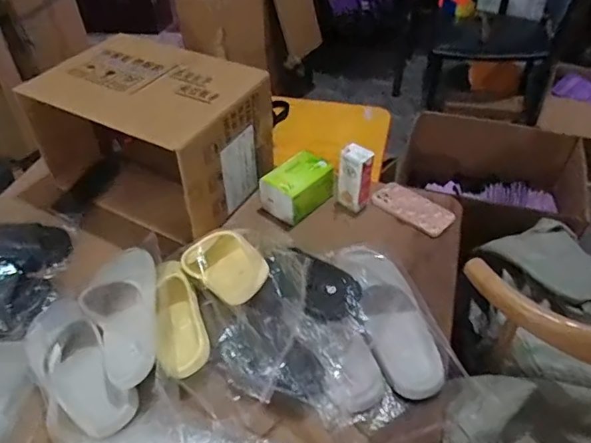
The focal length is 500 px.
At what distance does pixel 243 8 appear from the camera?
1916 mm

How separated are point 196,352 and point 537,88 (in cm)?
179.4

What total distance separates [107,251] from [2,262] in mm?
168

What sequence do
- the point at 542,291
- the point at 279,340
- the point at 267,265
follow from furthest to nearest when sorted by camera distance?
the point at 542,291, the point at 267,265, the point at 279,340

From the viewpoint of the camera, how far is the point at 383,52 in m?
2.21

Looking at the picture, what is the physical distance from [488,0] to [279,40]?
908mm

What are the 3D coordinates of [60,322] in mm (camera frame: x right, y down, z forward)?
(-358, 154, 760)

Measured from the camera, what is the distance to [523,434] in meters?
0.79

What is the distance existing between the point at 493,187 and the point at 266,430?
40.08 inches

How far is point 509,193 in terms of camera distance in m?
1.40

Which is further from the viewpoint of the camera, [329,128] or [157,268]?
[329,128]

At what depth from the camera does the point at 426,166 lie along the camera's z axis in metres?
1.48

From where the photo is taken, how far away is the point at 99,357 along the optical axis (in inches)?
28.64

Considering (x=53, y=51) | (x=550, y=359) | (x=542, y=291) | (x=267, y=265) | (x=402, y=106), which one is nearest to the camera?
(x=267, y=265)

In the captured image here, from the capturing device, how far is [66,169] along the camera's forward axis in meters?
1.03

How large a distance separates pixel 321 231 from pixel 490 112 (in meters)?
1.27

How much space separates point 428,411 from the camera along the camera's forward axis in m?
0.71

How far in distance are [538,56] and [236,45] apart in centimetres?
116.4

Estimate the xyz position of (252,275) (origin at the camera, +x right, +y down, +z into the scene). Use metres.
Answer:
(-0.064, 0.081, 0.744)

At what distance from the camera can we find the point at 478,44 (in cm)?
197.2

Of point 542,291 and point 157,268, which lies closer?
point 157,268

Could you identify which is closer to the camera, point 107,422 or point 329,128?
point 107,422

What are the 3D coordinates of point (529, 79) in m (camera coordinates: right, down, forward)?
(0.913, -0.555, 1.943)
